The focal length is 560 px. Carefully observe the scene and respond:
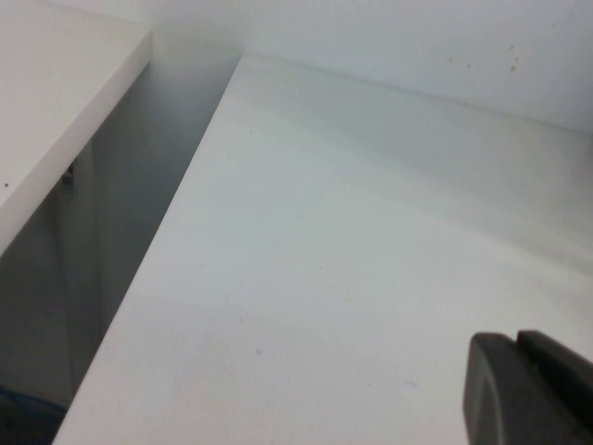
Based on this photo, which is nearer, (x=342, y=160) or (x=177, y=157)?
(x=342, y=160)

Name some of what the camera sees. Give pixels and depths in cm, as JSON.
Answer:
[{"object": "table", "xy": [352, 251], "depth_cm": 38.9}]

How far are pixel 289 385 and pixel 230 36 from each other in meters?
0.420

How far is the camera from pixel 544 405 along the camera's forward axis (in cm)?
8.2

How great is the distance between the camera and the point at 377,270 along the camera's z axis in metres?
0.380

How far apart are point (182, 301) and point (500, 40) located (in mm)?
429

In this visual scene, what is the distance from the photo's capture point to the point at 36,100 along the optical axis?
448 millimetres

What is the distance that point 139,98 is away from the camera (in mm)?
643

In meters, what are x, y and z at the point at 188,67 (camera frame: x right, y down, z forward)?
(-0.114, -0.179, 0.616)

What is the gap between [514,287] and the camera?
39.5cm

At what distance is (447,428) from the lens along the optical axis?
29.5 cm

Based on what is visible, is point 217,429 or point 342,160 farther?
point 342,160

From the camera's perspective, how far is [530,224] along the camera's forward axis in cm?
46.3

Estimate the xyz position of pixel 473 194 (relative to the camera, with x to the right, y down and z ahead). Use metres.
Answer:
(0.155, -0.031, 0.480)

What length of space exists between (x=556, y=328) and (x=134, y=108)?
0.498 meters

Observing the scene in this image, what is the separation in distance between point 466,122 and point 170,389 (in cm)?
43.1

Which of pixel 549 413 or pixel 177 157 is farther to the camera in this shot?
pixel 177 157

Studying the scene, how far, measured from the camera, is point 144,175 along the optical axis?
2.323ft
